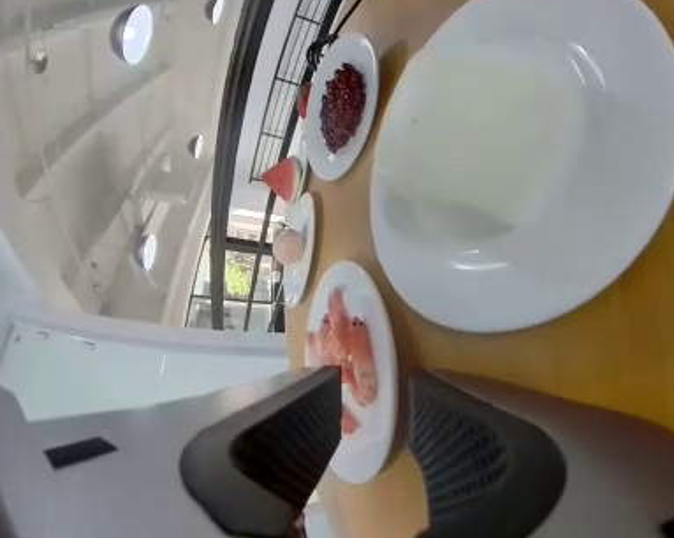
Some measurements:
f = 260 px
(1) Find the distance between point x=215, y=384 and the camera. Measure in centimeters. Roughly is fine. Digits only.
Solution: 143
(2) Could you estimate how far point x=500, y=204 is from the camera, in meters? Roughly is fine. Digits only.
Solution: 0.07
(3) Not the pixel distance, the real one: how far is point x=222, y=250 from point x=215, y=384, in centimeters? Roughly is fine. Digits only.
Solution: 78
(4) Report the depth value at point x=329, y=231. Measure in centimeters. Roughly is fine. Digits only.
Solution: 26
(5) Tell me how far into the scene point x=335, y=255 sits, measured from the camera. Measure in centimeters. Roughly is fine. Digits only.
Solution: 23
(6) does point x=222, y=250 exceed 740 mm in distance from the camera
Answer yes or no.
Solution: yes
